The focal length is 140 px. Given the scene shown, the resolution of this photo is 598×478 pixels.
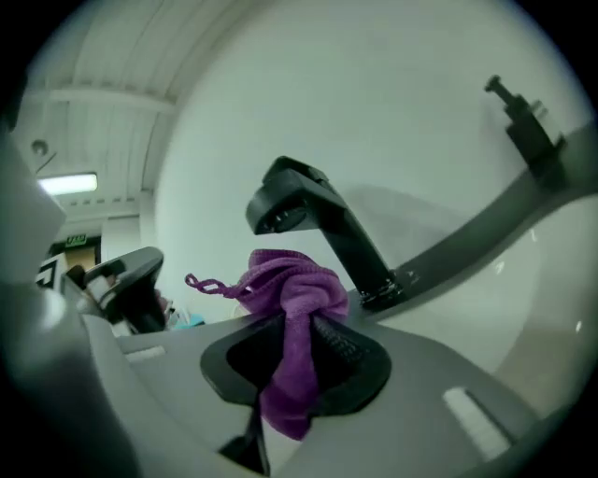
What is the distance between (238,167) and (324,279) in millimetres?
375

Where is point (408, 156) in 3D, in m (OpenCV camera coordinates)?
(0.154, -0.118, 0.154)

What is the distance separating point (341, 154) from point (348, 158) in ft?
0.048

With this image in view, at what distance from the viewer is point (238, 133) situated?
329 millimetres

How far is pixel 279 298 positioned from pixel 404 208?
0.196 metres

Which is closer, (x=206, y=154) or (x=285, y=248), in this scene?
(x=285, y=248)

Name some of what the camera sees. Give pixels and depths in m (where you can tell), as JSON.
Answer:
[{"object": "faucet", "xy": [322, 224]}, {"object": "cloth", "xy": [291, 321], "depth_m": 0.093}]

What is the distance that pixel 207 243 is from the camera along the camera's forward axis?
0.483 metres

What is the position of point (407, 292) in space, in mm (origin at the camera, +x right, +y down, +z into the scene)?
(100, 50, 108)

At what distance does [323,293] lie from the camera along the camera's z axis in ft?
0.333

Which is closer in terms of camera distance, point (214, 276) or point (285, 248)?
point (285, 248)

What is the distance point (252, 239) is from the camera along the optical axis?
13.33 inches

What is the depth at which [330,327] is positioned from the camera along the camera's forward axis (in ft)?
0.241

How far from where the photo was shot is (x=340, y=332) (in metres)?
0.066

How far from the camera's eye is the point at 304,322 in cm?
9.3

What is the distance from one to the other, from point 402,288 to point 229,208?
426mm

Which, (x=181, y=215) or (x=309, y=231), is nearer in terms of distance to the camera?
(x=309, y=231)

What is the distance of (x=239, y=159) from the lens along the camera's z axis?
1.100ft
